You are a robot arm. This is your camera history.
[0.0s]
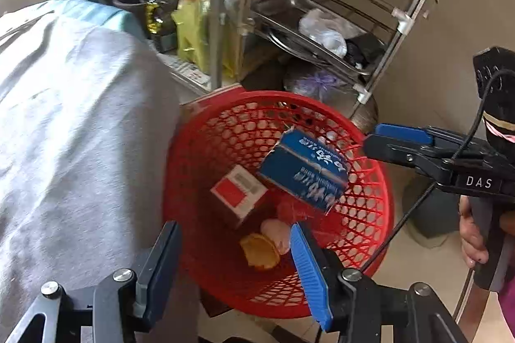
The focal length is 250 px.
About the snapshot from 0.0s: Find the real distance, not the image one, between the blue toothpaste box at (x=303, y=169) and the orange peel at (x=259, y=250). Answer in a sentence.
The Euclidean distance from the blue toothpaste box at (x=303, y=169) to the orange peel at (x=259, y=250) measures 11.6 centimetres.
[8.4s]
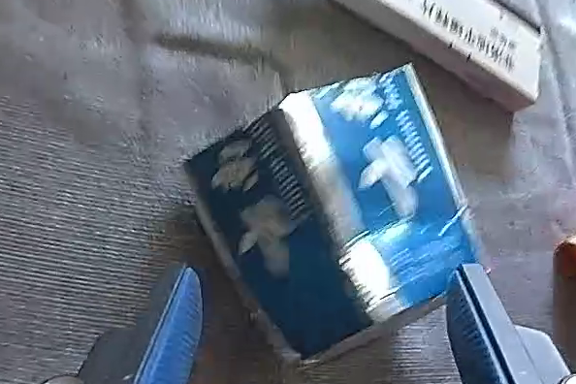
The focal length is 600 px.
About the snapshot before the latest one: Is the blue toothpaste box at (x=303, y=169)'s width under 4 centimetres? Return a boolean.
False
